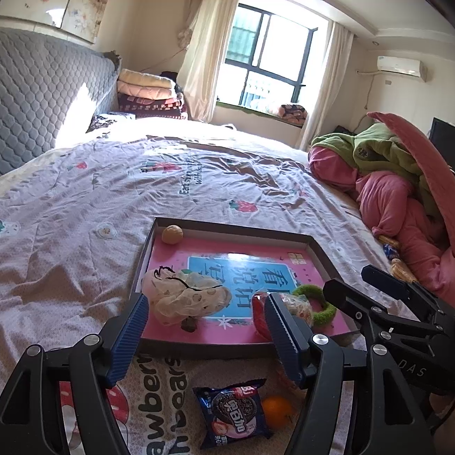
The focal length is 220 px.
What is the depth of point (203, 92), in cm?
212.0
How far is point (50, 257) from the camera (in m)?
0.252
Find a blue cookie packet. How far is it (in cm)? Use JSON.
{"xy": [232, 410], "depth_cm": 14.5}
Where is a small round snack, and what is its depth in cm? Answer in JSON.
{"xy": [172, 234], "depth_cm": 34.0}
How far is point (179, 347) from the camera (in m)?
0.185
